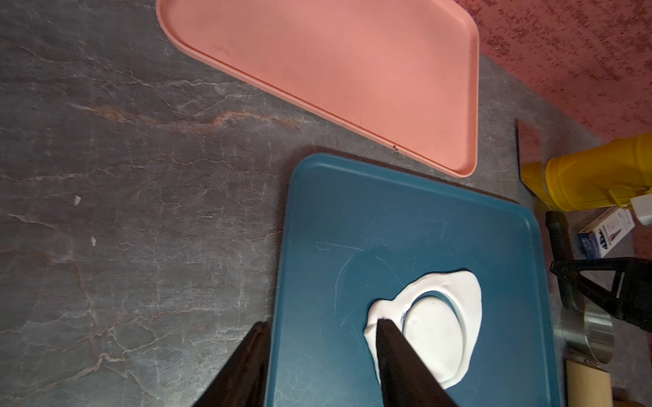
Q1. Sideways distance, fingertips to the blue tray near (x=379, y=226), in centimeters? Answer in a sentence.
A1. The horizontal offset in the image from the tool tip to the blue tray near (x=379, y=226) is 5.9 cm to the right.

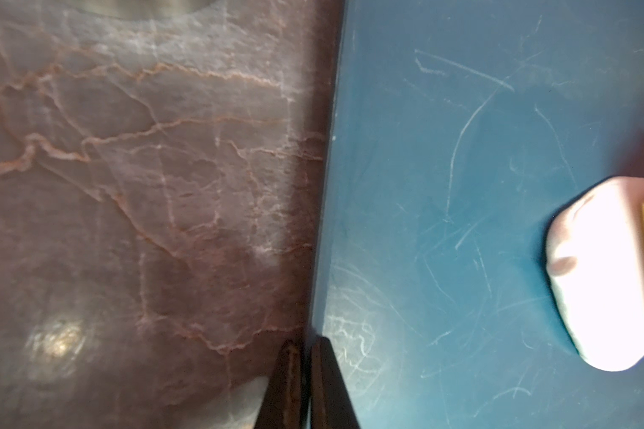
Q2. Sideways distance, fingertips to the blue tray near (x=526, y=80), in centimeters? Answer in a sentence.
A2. The horizontal offset in the image from the tool tip to the blue tray near (x=526, y=80) is 9.1 cm to the right.

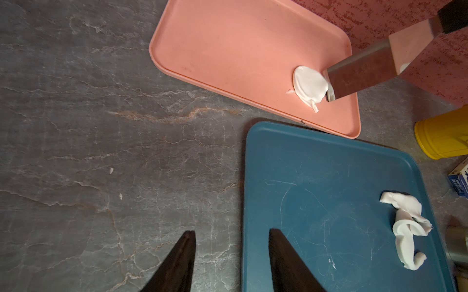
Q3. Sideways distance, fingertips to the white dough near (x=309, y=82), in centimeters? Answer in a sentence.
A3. The horizontal offset in the image from the tool tip to the white dough near (x=309, y=82) is 14.8 cm to the right.

